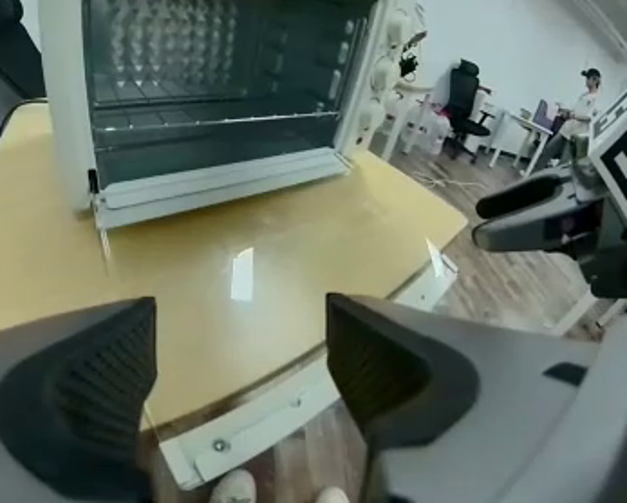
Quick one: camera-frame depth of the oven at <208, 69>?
Roughly 37.4 cm from the viewpoint.
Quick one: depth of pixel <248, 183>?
Roughly 28.4 cm from the viewpoint.
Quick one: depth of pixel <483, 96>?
Roughly 300.9 cm from the viewpoint.
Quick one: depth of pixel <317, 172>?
Roughly 34.6 cm from the viewpoint.
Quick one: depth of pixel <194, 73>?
Roughly 36.2 cm from the viewpoint.
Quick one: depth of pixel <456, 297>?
Roughly 141.0 cm from the viewpoint.
